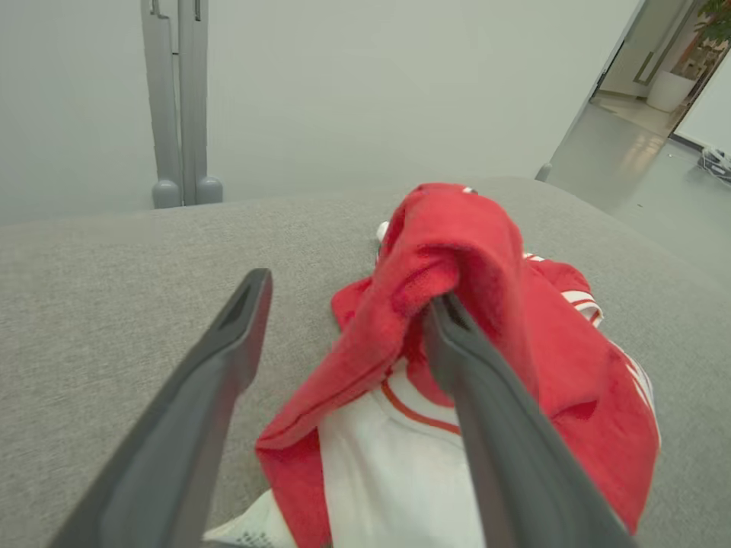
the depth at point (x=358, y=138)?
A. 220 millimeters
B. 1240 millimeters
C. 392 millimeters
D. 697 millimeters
D
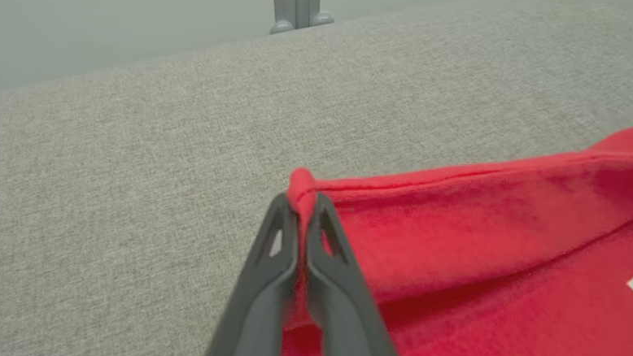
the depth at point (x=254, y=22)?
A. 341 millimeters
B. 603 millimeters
B
